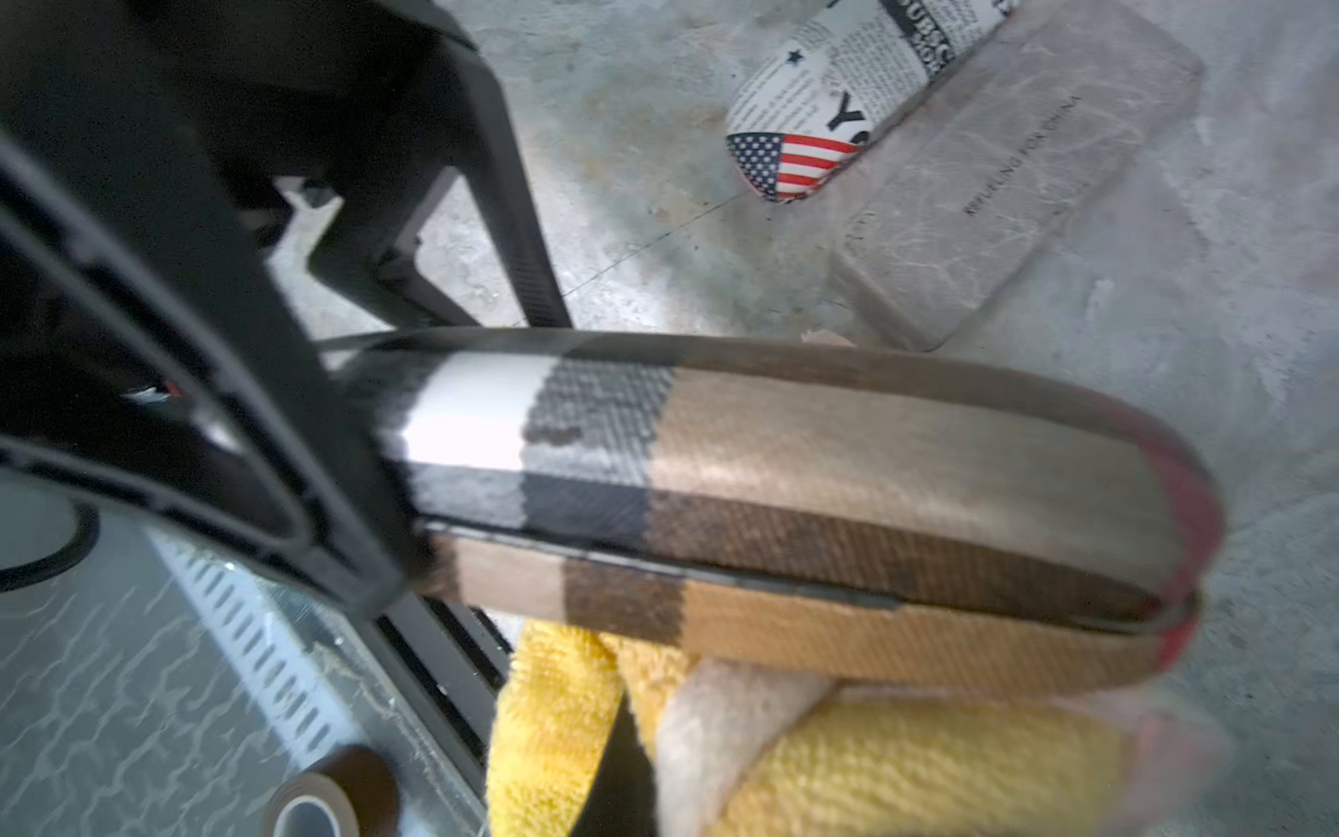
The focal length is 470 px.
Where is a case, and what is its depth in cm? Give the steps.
Position in the image: (798, 494)
Endpoints: (390, 462), (1213, 555)
Apparent span = √((1213 − 390)² + (555 − 462)²) = 828 px
Physical span ≈ 10.4 cm
Depth = focal length × physical span / apparent span = 470 × 10.4 / 828 = 5.9 cm
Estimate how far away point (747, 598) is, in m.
0.057
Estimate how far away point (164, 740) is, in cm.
28.1
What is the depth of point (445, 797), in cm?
24.6
